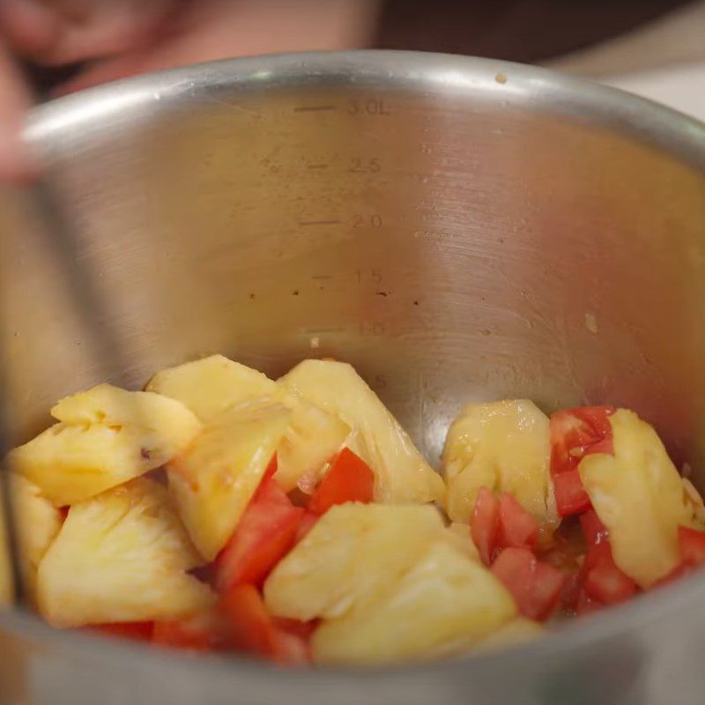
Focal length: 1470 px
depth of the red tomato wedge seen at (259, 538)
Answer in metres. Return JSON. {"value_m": 0.372}
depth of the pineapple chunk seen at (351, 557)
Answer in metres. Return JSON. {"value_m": 0.350}
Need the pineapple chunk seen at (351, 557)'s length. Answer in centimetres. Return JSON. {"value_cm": 4.7}
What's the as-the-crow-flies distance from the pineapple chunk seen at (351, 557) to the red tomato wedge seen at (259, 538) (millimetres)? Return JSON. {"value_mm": 31}
